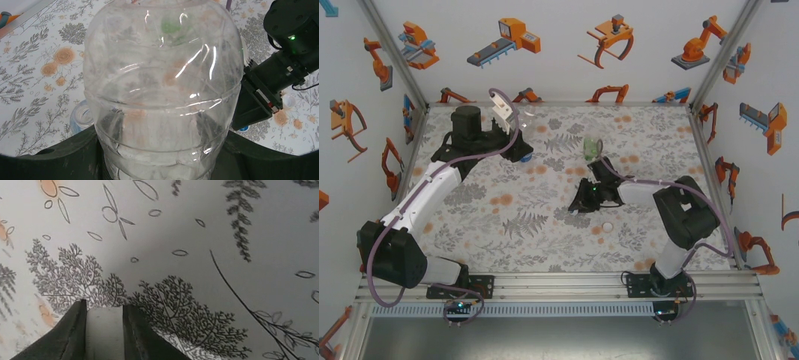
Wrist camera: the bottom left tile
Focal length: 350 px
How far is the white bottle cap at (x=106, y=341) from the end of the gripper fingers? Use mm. about 16 mm
